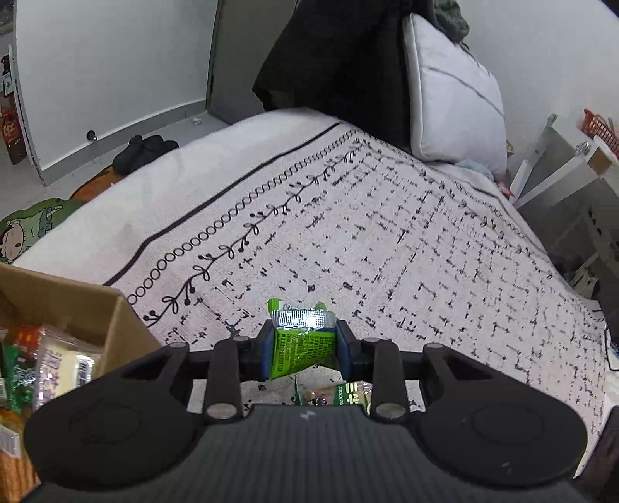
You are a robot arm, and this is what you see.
the spot at 207,129 vs the spot at 210,141 closest ... the spot at 210,141
the spot at 459,91 depth estimate ... 39.4 centimeters
the spot at 525,251 to the spot at 164,228 dist ... 48.0 centimeters
which farther the spot at 525,251 or the spot at 132,189 ... the spot at 525,251
camera-to-spot at 340,146 distance ... 40.4 centimeters
